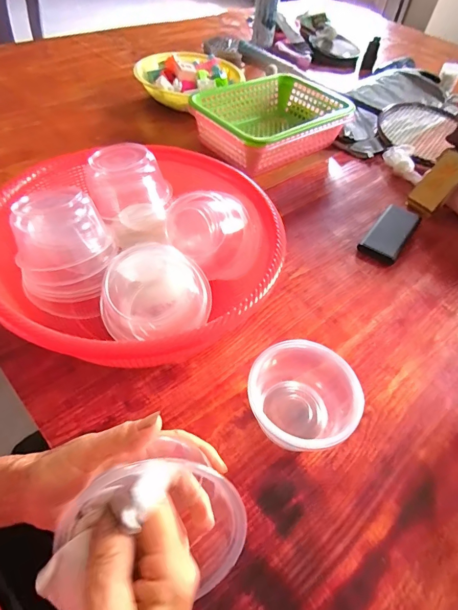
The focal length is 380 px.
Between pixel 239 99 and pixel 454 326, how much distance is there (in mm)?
638

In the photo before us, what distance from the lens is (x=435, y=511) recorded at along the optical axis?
386mm

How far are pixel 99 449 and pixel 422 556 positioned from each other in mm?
322

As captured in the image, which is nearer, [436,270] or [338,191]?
[436,270]

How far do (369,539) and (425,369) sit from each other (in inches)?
8.98

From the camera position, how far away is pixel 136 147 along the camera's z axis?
1.662 feet

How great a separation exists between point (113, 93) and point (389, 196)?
701 millimetres

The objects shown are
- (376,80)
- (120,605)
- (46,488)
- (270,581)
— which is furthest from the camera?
(376,80)

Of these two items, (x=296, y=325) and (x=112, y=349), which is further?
(x=296, y=325)

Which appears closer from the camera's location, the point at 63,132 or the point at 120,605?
the point at 120,605

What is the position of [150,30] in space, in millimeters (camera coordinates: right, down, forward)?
(-266, -927, 1284)

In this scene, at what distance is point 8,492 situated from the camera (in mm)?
268

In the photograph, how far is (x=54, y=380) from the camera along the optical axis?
0.45 meters

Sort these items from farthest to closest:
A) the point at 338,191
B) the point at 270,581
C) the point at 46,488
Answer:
the point at 338,191 → the point at 270,581 → the point at 46,488

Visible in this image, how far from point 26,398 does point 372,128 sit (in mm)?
920

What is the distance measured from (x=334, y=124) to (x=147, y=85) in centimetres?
43.5

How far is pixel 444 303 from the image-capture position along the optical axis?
22.57 inches

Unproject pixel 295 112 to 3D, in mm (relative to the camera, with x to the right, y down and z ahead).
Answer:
(157, -455, 897)

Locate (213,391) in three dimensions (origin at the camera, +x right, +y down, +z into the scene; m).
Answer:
(-0.019, 0.103, 0.455)

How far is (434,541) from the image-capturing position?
1.208 ft

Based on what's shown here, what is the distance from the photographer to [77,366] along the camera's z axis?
1.505 feet

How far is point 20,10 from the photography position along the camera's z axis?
1425 mm

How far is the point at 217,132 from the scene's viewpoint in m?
0.75
